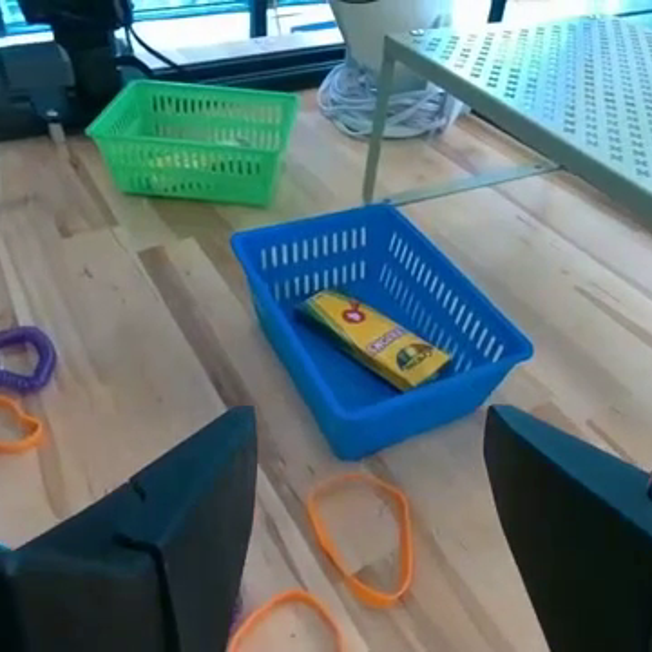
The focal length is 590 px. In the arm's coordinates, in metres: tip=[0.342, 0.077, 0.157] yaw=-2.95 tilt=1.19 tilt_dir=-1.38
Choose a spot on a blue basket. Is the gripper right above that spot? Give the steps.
Blue basket: at (370, 428)
Spot straight below the gripper: below the image
Error right in the image: about 0.009 m
Error up in the image: about 0.106 m
Image right, in the arm's axes = (cos(yaw), sin(yaw)) = (cos(-2.95), sin(-2.95)) = (-0.982, -0.190)
Image up, in the arm's axes = (-sin(yaw), cos(yaw)) = (0.190, -0.982)
Move = error right * image right + error up * image up = 0.009 * (-0.982, -0.190) + 0.106 * (0.190, -0.982) = (0.011, -0.106) m
New position = tip + move = (0.342, 0.077) + (0.011, -0.106) = (0.353, -0.029) m
Length of the move = sqrt(0.011^2 + (-0.106)^2) = 0.107 m
Lined up (within 0.02 m)? 0.107 >= 0.02, so no
